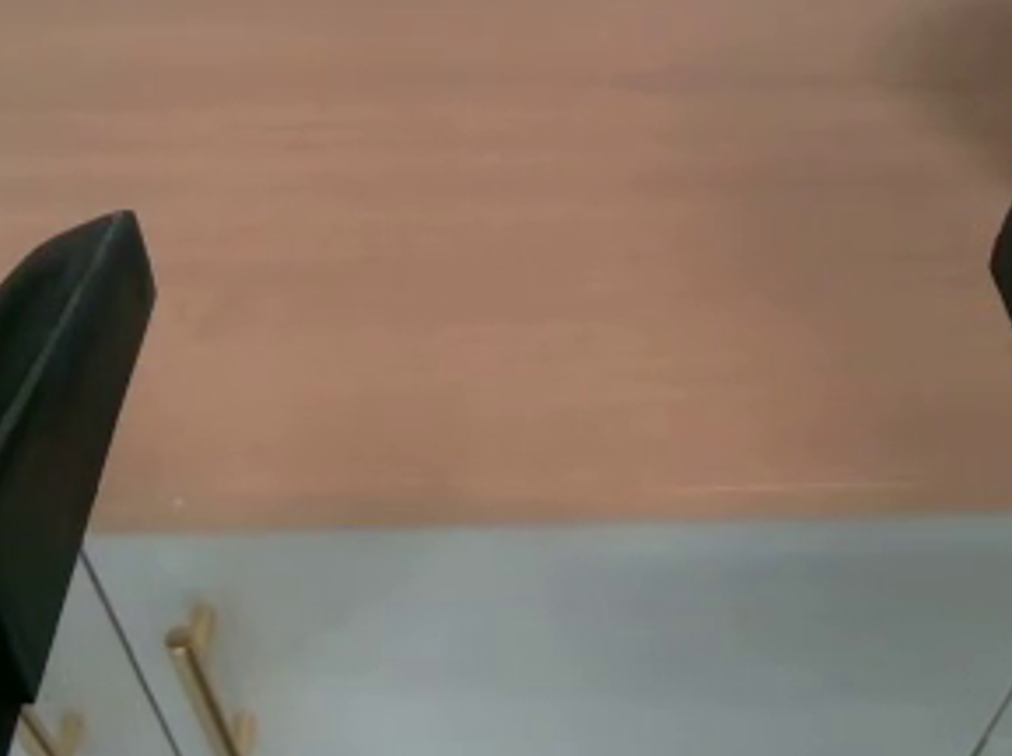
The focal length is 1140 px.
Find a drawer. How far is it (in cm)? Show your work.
Position in the image: (625, 698)
Edge pixels: (162, 711), (1006, 692)
Size in the image = √((1006 − 162)² + (711 − 692)²) = 844 px
Physical size ≈ 40.1 cm
Distance = focal length × physical size / size in the image = 1140 × 40.1 / 844 = 54.2 cm
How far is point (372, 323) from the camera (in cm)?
45.9
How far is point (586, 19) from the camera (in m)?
0.626
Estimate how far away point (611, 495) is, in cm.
39.9
